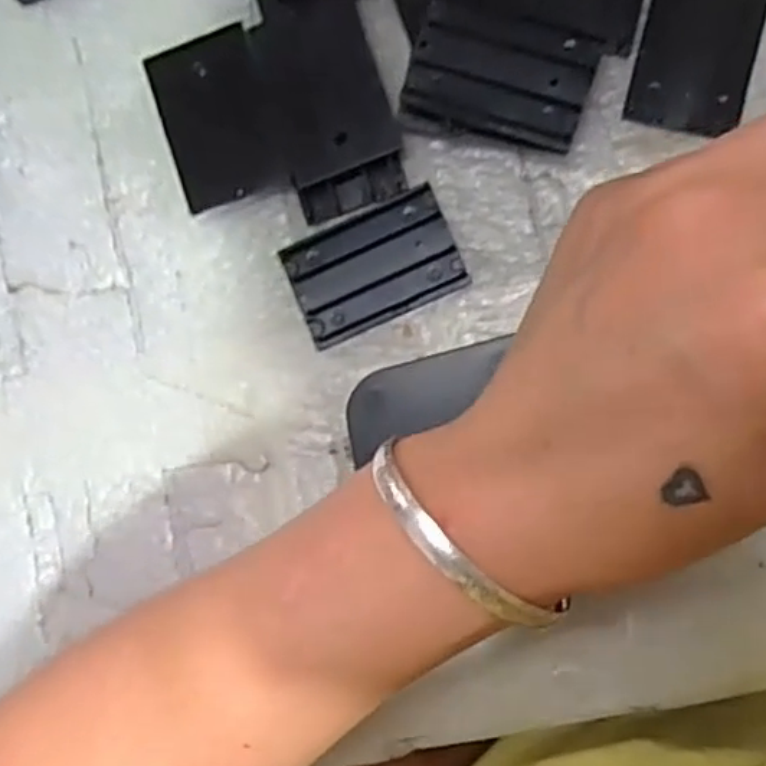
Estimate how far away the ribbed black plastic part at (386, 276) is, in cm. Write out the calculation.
Endpoints: (297, 302), (451, 231)
Physical size ≈ 5.5 cm
Size in the image = √((451 - 297)² + (302 - 231)²) = 170 px
Focal length ≈ 830 px
Distance = focal length × physical size / size in the image = 830 × 5.5 / 170 = 26.9 cm
